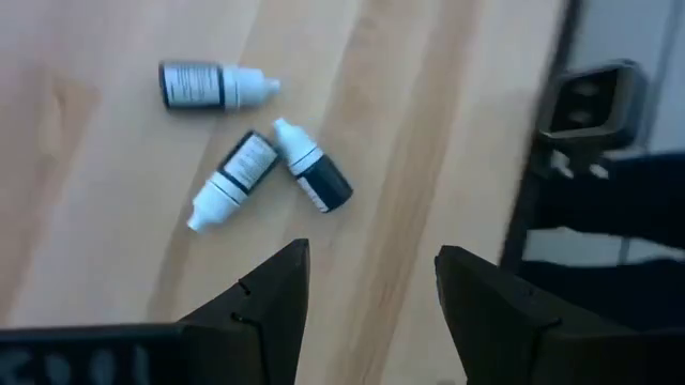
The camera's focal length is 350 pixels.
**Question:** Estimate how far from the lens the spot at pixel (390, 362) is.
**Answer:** Estimated at 19.4 cm.

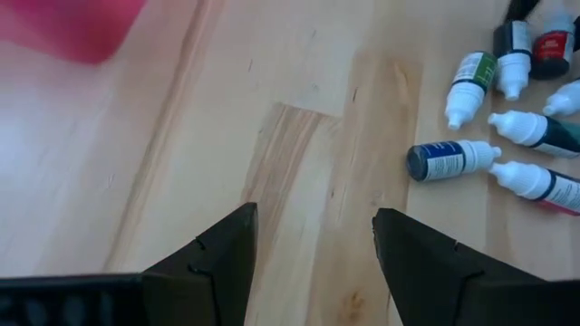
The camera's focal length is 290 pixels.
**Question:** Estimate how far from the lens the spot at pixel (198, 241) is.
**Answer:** Estimated at 7.3 cm.

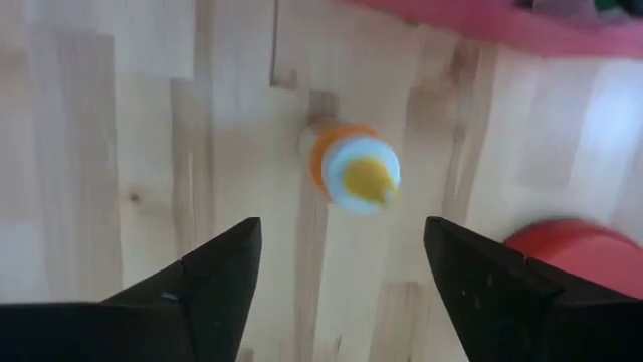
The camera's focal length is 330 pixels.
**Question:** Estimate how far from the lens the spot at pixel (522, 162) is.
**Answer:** Estimated at 22.8 cm.

